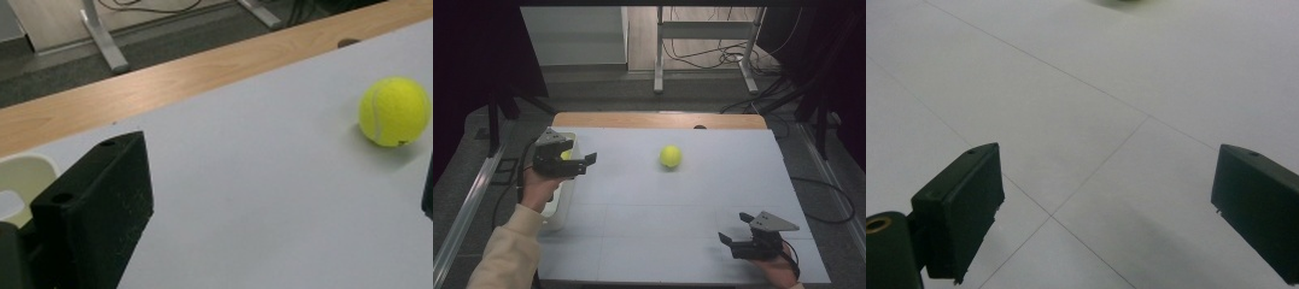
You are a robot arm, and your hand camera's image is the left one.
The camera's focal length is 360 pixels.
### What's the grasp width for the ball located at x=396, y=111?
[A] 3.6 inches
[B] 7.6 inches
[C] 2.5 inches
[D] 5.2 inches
C

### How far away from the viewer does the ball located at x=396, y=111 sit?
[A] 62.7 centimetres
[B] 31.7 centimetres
B

